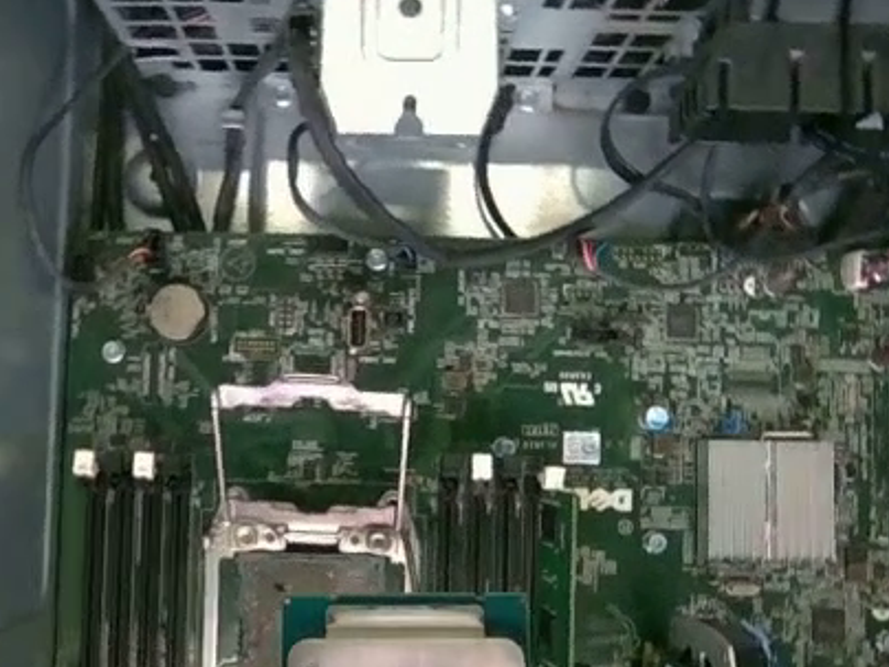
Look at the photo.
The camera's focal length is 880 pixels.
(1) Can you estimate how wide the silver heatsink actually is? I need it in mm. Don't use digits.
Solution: Forty-seven millimetres.
